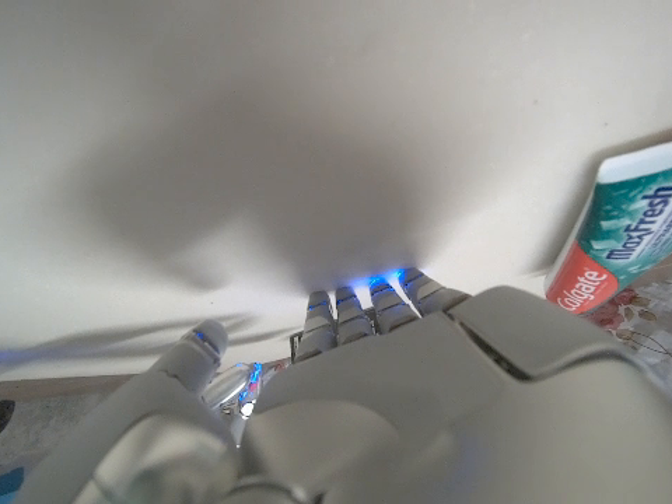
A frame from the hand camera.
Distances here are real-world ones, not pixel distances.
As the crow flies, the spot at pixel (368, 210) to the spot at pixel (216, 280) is nine centimetres.
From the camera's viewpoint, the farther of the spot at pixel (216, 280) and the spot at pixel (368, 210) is the spot at pixel (216, 280).
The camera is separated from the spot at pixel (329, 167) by eight centimetres.
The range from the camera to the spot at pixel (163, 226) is ten centimetres.
